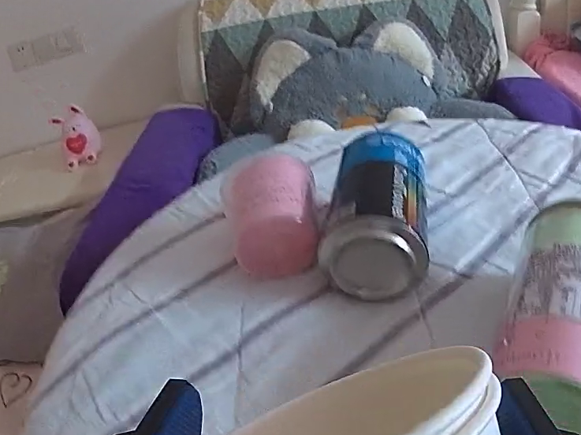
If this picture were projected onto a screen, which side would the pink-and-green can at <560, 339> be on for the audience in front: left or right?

right

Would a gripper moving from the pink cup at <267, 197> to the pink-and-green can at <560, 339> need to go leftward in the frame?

no

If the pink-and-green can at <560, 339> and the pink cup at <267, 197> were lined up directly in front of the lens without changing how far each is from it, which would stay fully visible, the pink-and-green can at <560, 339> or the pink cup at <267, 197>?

the pink-and-green can

